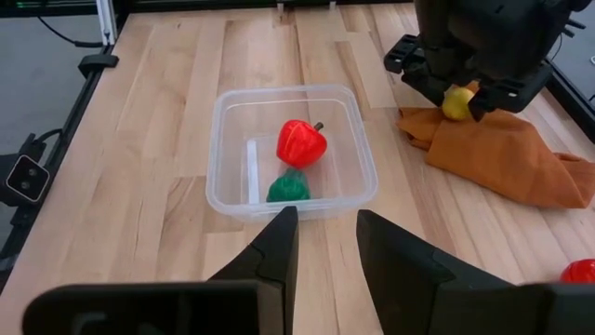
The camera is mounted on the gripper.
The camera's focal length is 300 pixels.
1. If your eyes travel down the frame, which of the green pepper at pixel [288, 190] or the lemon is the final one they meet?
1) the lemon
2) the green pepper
2) the green pepper
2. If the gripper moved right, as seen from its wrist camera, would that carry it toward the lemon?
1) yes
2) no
1) yes
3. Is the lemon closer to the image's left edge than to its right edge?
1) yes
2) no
2) no
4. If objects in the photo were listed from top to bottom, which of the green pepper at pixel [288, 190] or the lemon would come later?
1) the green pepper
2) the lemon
1) the green pepper
